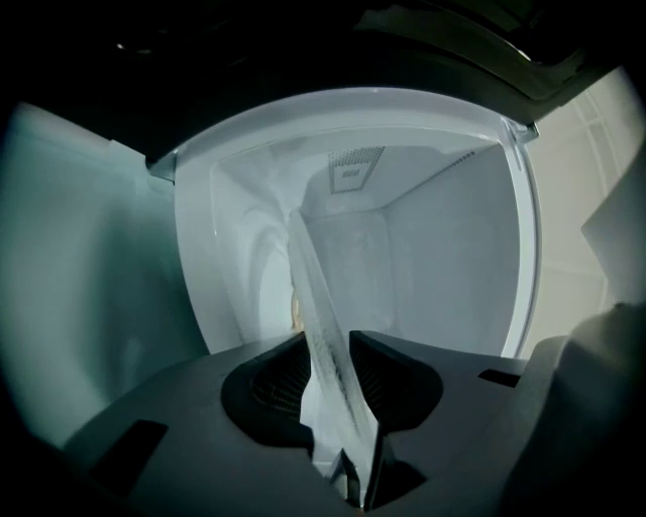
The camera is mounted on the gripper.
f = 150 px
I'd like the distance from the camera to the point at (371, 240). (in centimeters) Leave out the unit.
31.3
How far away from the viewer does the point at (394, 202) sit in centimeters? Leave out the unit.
24.8
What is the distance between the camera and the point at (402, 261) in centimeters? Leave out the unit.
27.9
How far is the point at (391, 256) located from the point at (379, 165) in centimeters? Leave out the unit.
20.5
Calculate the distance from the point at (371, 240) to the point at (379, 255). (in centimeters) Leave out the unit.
3.6
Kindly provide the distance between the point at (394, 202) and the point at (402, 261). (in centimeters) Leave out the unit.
11.2
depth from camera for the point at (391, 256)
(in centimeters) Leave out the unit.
30.8
